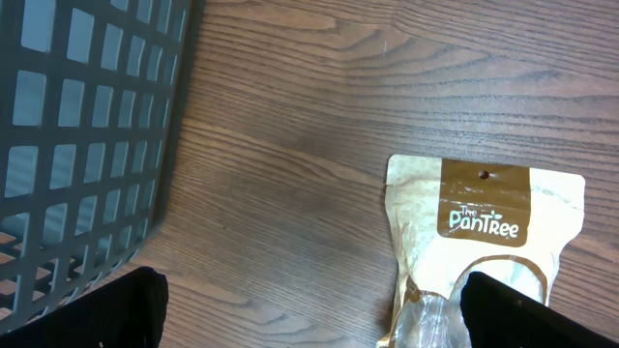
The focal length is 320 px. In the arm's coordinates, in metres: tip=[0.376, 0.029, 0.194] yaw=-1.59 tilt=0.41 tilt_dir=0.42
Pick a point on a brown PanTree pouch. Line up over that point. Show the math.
Brown PanTree pouch: pixel (486, 217)
Spot straight below the gripper: (349, 193)
Gap right in the image ≈ 0.110 m
Gap up in the image ≈ -0.012 m
Image right, in the arm's axes = (cos(yaw), sin(yaw)) = (cos(-1.59), sin(-1.59)) = (-0.019, -1.000)
Image up, in the arm's axes = (-sin(yaw), cos(yaw)) = (1.000, -0.019)
Move = gap right · image right + gap up · image up = 0.110 · (-0.019, -1.000) + (-0.012) · (1.000, -0.019) = (-0.014, -0.110) m
Goal = tip + move = (0.376, 0.029) + (-0.014, -0.110) = (0.362, -0.081) m
Length of the move = √((-0.014)² + (-0.110)²) = 0.111 m
Lined up before moving (within 0.02 m)? 0.111 ≥ 0.02, so no
